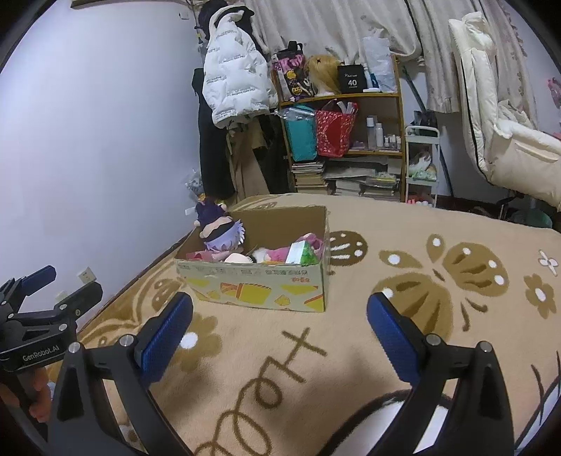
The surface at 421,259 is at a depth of 35.8 centimetres.
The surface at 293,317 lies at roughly 32.7 centimetres from the camera.
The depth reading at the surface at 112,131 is 82.4 centimetres.
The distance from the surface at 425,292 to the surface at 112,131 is 144.2 centimetres.
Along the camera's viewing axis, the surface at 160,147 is 110.7 centimetres out.
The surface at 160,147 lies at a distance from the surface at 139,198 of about 33.7 centimetres.
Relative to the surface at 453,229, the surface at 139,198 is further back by 66.2 centimetres.
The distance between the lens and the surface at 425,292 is 29.7 centimetres.
